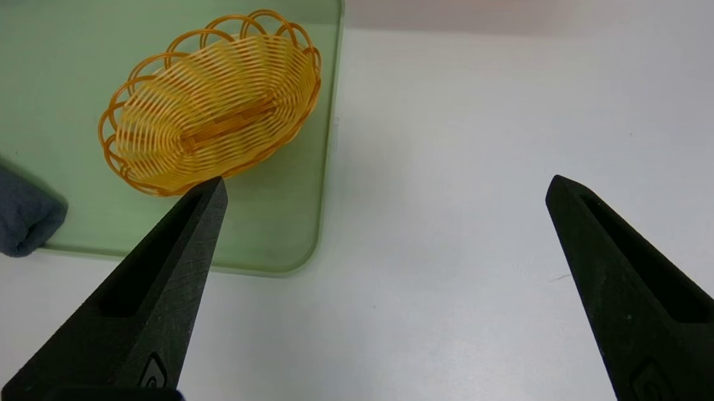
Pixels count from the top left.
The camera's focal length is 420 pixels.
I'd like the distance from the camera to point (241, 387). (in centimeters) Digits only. 33.7
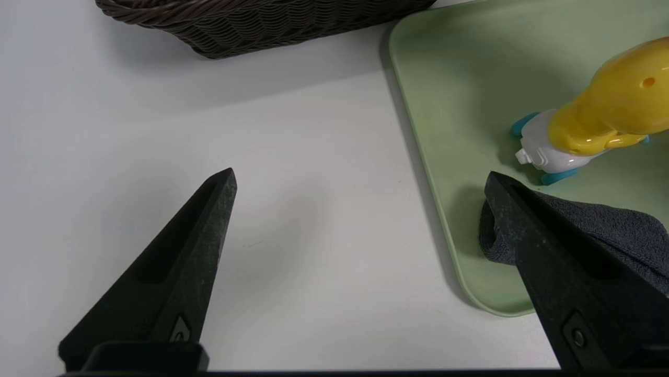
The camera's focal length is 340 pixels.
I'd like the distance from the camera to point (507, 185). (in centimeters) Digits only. 11.1
